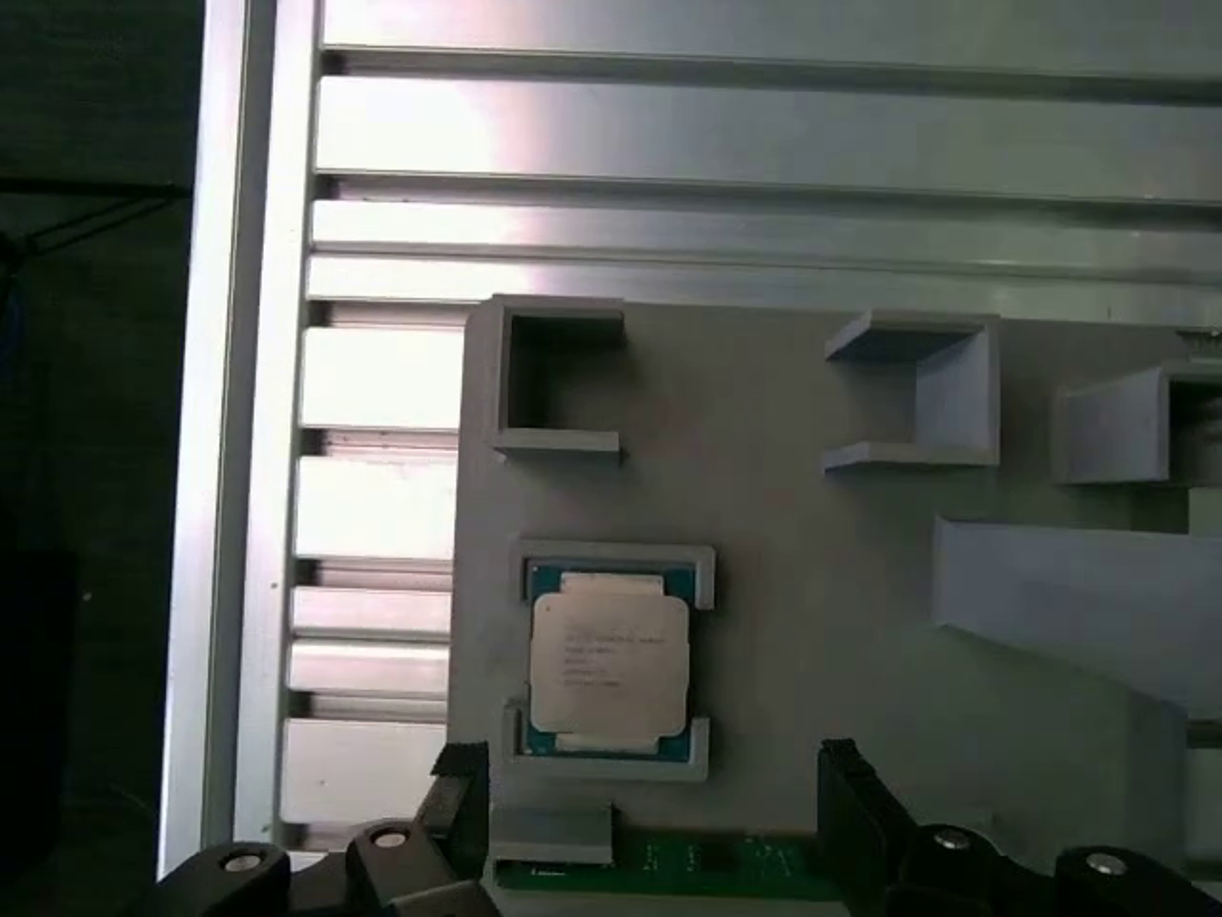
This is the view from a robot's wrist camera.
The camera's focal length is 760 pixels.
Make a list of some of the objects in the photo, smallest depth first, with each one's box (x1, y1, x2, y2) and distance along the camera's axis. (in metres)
green circuit board: [495, 829, 840, 902], 0.204 m
gray plastic fixture plate: [449, 302, 1186, 865], 0.222 m

